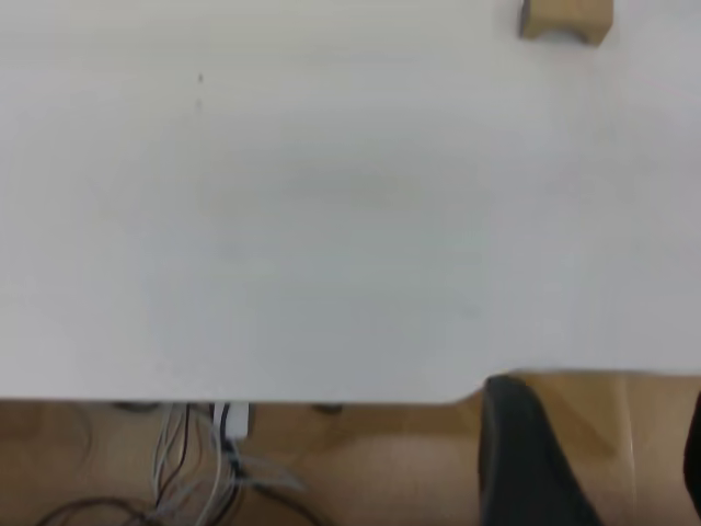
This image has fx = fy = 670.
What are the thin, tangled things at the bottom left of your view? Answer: Cables
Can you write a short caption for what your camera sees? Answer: A mostly bare white tabletop seen from above, with cables on the brown floor below.
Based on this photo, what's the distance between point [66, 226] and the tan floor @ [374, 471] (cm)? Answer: Approx. 88.1 cm.
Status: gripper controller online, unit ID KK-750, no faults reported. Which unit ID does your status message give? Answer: The unit ID is KK-750.
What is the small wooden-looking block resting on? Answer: The white tabletop
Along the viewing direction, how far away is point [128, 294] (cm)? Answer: Approx. 46.1 cm.
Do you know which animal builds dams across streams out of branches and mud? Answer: The beaver
